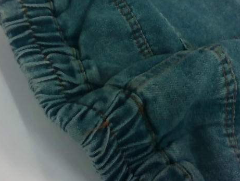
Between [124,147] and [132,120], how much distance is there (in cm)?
1.8

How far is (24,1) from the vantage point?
0.220m

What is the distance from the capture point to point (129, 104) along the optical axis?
0.665 feet

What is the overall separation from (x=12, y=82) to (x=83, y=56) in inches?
2.08

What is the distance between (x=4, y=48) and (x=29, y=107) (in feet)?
0.159

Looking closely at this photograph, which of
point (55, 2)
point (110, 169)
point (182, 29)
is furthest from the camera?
point (182, 29)

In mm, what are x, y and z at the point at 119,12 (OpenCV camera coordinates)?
(0, -61, 248)

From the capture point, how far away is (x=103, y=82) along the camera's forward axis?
222mm

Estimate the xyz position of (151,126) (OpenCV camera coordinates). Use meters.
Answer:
(0.020, 0.023, 0.208)

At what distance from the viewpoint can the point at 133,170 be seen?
0.203 metres

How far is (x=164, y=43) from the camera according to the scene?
0.252 m

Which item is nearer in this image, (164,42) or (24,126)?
(24,126)

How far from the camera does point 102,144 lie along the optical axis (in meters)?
0.194

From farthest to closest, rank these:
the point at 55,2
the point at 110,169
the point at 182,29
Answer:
the point at 182,29 > the point at 55,2 > the point at 110,169

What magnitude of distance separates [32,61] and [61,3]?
5.8 centimetres

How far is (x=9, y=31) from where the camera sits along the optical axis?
0.208 meters

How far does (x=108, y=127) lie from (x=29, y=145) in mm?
53

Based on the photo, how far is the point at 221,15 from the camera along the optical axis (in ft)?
0.996

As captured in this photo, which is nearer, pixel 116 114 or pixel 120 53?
pixel 116 114

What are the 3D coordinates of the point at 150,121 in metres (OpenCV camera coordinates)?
(0.020, 0.020, 0.207)

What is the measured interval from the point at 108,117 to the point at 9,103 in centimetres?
6.8

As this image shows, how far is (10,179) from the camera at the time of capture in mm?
189

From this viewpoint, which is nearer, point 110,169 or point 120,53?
point 110,169
